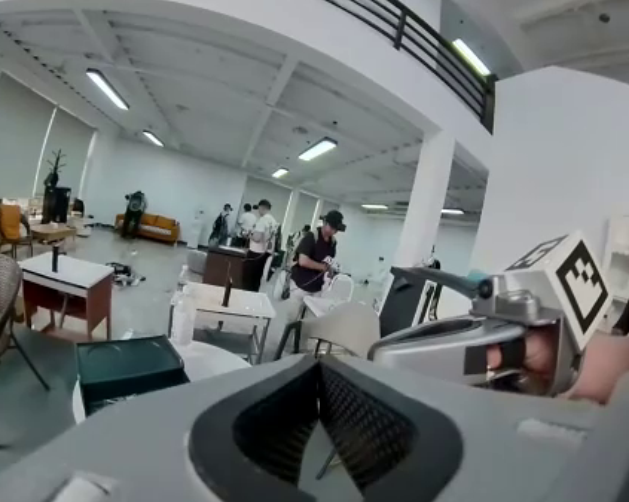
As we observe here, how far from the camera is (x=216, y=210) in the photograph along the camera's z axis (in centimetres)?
487.1

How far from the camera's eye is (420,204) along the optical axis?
6.328 ft

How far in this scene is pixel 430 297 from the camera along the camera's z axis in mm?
1204

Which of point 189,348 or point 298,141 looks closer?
point 189,348

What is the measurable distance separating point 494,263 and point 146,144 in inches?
269.71

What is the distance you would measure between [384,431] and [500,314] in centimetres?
14.5

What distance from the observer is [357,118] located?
2.487 m

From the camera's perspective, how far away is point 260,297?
1814mm

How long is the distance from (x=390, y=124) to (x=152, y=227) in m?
5.471

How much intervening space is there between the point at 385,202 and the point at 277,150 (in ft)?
8.074

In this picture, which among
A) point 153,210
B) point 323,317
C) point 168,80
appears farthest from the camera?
point 153,210

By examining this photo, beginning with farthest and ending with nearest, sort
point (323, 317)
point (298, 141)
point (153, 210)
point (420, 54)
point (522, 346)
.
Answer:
point (153, 210) > point (298, 141) > point (420, 54) > point (323, 317) > point (522, 346)

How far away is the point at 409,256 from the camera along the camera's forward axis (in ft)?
6.269

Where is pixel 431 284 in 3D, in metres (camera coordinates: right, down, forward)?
(0.686, 0.199, 1.214)

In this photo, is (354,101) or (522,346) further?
(354,101)

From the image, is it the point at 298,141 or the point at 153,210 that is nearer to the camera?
the point at 298,141

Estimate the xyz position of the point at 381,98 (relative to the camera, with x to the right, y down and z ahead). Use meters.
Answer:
(0.560, -1.294, 1.634)

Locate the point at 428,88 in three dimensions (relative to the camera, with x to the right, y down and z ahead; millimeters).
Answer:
(1045, -1500, 1647)

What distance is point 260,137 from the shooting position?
389.4cm

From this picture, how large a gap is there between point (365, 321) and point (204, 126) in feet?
14.735

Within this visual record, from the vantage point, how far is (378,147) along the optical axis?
3.138 m

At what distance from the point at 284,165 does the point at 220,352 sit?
14.769 ft

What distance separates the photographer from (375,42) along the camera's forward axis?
1383 mm
